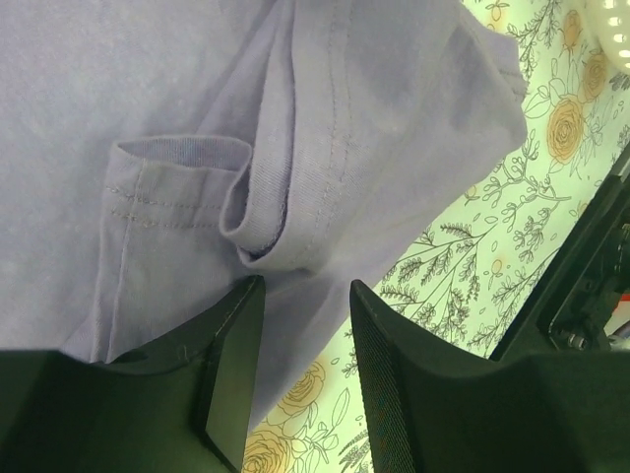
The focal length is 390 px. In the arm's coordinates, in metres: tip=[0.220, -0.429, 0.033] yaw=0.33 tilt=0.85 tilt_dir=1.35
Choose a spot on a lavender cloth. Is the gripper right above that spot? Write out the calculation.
Lavender cloth: at (193, 145)
Spot straight below the gripper: (295, 282)
Offset right in the picture: about -0.039 m
Offset up in the picture: about 0.052 m
Picture right, in the arm's axes = (cos(yaw), sin(yaw)) = (cos(0.33), sin(0.33)) = (0.946, 0.324)
Picture up, in the arm's axes = (-sin(yaw), cos(yaw)) = (-0.324, 0.946)
Move = offset right * picture right + offset up * picture up = -0.039 * (0.946, 0.324) + 0.052 * (-0.324, 0.946) = (-0.054, 0.037) m
Goal = tip + move = (0.220, -0.429) + (-0.054, 0.037) = (0.166, -0.392) m
Distance to move = sqrt((-0.054)^2 + 0.037^2) = 0.065 m
Lined up (within 0.02 m)? 0.065 >= 0.02, so no
